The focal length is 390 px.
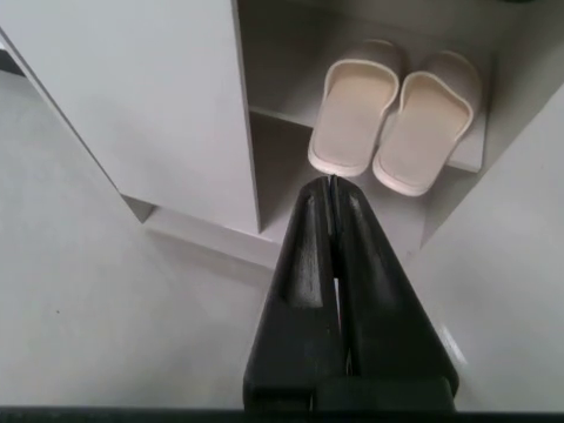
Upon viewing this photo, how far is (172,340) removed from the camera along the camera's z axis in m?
0.752

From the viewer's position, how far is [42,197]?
92.2cm

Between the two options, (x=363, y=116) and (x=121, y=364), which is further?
(x=121, y=364)

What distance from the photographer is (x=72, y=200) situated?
915mm

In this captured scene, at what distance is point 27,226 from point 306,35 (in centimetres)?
74.5

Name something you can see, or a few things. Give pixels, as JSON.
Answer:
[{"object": "white slippers", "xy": [424, 132]}]

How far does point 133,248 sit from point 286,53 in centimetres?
52.8

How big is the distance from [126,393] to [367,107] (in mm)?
652

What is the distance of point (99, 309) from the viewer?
0.787 m

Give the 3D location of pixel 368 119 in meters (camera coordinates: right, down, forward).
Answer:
(0.110, -0.118, 0.487)

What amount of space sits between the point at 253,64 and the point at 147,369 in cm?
57.8

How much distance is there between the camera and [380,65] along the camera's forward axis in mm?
487

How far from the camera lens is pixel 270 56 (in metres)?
0.566

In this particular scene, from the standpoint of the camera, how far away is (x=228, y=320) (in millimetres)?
763

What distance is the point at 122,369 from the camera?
0.733 m

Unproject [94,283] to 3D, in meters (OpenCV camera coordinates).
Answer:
(-0.387, 0.149, 0.812)

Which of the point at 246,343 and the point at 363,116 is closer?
the point at 363,116

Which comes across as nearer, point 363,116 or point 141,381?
point 363,116
